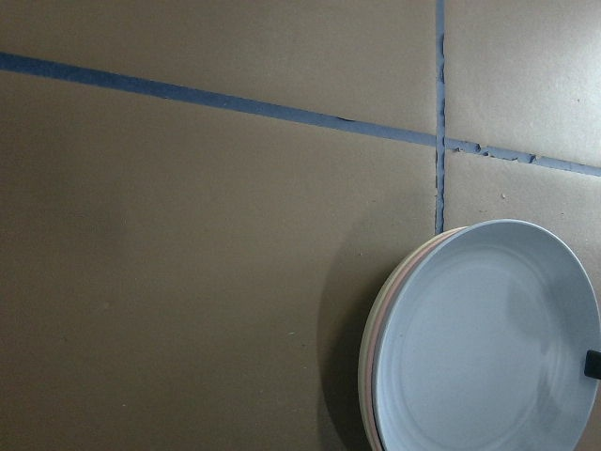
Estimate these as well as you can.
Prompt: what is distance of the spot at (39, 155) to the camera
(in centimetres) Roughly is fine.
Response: Seen from the camera, the spot at (39, 155) lies at a depth of 25 cm.

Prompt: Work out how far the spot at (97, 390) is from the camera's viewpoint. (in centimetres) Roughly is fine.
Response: The spot at (97, 390) is at a depth of 26 cm.

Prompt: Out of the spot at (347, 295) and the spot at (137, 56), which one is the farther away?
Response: Between the spot at (347, 295) and the spot at (137, 56), the object deeper in the scene is the spot at (347, 295).

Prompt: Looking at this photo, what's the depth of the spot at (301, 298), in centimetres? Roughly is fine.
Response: The spot at (301, 298) is at a depth of 32 cm.

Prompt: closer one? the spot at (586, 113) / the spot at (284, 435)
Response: Depth-wise, of the spot at (586, 113) and the spot at (284, 435), the nearer is the spot at (284, 435).

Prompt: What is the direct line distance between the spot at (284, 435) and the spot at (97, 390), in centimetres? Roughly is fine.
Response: The direct distance between the spot at (284, 435) and the spot at (97, 390) works out to 13 cm.

